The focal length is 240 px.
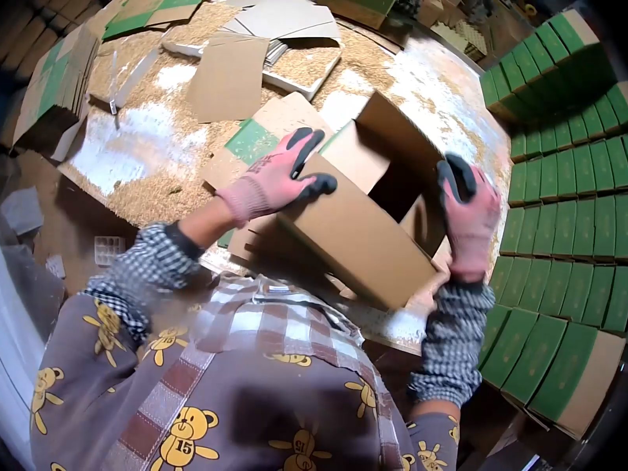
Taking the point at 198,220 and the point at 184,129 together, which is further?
the point at 184,129

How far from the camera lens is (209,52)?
0.476 metres

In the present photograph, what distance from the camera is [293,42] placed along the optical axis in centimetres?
50.6

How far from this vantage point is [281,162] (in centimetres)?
27.9

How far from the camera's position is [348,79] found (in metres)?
0.620

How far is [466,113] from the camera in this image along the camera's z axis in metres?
0.696

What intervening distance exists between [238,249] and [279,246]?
0.097 meters

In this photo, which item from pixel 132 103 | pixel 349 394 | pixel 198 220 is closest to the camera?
pixel 349 394

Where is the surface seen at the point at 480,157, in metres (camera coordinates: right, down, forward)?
(0.616, -0.282, 0.696)

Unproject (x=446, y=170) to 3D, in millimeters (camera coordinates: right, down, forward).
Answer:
(167, -80, 261)

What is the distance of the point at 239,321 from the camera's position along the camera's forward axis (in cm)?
20.0

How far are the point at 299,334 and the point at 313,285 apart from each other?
34.3cm

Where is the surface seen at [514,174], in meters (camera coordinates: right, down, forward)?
(0.829, -0.249, 0.710)

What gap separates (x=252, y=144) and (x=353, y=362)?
48.8cm

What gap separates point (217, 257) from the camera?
56.0cm

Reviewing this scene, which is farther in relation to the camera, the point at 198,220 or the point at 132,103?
the point at 132,103

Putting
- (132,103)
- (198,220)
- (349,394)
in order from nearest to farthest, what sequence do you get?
1. (349,394)
2. (198,220)
3. (132,103)

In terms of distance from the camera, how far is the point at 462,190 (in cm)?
25.1

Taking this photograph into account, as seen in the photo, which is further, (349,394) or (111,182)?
(111,182)

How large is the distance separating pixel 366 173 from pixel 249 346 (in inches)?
10.59

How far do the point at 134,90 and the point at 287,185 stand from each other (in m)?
0.699

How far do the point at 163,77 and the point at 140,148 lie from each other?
0.251m

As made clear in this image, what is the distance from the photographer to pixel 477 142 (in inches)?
27.60
